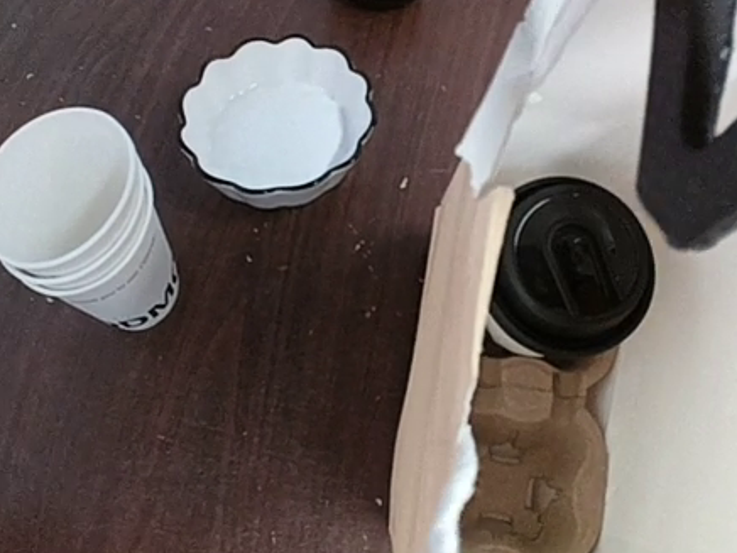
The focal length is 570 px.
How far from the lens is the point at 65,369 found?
351 millimetres

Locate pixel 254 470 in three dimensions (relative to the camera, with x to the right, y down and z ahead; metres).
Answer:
(-0.073, 0.119, 0.336)

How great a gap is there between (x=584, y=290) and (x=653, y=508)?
0.409ft

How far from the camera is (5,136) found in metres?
0.416

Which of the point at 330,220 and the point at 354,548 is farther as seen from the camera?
the point at 330,220

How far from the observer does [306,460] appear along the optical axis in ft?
1.116

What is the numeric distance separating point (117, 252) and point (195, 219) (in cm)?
14.5

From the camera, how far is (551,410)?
0.309 m

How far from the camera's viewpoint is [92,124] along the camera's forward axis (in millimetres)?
259

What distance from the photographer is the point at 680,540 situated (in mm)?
227

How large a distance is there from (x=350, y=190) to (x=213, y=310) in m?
0.130

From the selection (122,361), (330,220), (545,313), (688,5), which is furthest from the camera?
(330,220)

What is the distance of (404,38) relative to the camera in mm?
470

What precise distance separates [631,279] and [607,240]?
0.069ft

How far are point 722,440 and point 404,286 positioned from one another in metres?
0.226

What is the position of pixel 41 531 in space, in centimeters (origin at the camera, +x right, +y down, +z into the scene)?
(-22.1, 16.3, 31.0)

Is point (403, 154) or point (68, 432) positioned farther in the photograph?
point (403, 154)

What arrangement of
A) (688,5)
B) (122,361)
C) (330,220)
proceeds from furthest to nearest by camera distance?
(330,220), (122,361), (688,5)

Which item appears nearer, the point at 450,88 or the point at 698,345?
the point at 698,345

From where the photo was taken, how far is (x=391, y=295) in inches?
15.08

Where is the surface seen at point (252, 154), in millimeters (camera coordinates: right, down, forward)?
(-85, -88, 405)

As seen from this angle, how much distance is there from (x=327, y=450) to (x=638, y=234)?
0.729 ft

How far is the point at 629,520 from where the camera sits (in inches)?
10.36
